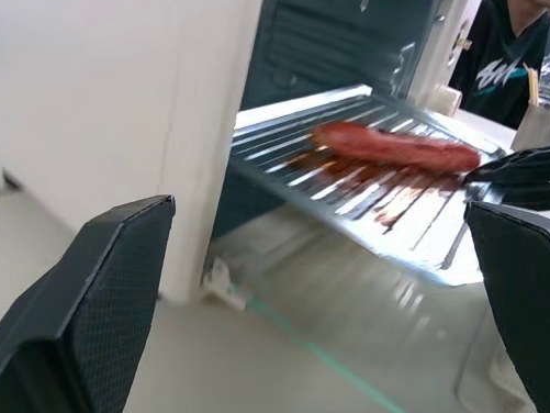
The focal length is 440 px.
Operator: I want to know how far the tray located at <302, 156> is from point <438, 387>. [inches] Answer in a sentence.
Robot: My estimate is 5.9in.
Operator: Which is more close to camera, point <135, 133> or the tray located at <302, 156>? Tell me briefly.
Robot: Looks like point <135, 133>.
Operator: Please determine whether point <204, 190> is closer to the camera than point <463, 165>.
Robot: Yep
Operator: Where along the depth axis is point <283, 38>, counting from the camera, in inches? Tell me briefly.
Robot: Close to 17.1in.
Operator: Who is nearer to the camera, point <438, 387> or point <169, 219>? Tell me briefly.
Robot: Point <169, 219>, I think.
Operator: Give the depth of point <539, 297> relative to the camera. [inches] Tell me briefly.
Robot: About 2.9in.
Operator: Point <539, 297> and point <135, 133>: distance, in inches? Tell me briefly.
Robot: 6.3in
Operator: How far are point <283, 38> and point <204, 190> from each other, in inches? Tell me briefly.
Robot: Approximately 12.2in.
